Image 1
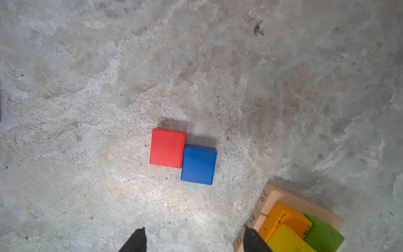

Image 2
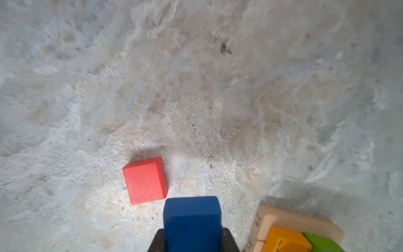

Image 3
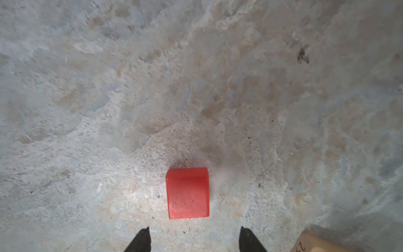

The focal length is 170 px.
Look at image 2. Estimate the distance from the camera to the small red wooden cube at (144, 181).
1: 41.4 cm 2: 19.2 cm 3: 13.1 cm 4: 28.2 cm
3: 13.1 cm
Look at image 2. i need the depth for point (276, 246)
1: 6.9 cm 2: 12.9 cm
2: 12.9 cm
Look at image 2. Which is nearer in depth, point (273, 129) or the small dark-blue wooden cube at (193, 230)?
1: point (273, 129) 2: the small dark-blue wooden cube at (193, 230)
2: the small dark-blue wooden cube at (193, 230)
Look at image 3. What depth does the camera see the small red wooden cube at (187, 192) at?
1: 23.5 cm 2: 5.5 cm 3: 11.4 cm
3: 11.4 cm
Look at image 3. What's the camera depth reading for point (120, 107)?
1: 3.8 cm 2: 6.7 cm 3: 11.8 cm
3: 11.8 cm
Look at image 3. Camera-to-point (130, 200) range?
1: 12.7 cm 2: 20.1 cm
1: 12.7 cm
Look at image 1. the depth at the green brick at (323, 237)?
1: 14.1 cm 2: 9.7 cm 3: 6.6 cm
1: 14.1 cm
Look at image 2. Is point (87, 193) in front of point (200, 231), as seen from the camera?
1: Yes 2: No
2: No
